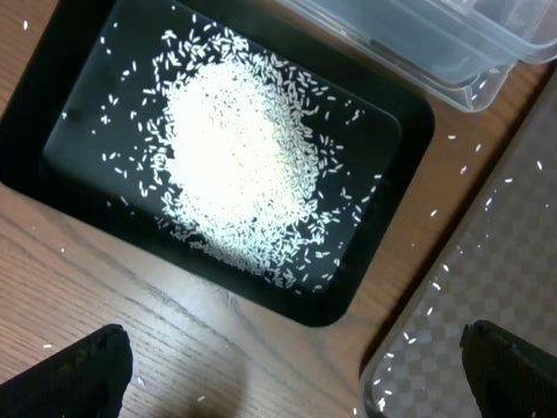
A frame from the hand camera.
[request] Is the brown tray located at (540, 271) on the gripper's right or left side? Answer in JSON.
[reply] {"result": "right"}
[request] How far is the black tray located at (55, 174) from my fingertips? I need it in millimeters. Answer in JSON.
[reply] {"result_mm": 274}
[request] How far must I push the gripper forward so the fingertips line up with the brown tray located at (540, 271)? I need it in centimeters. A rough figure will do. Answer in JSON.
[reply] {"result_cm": 19}
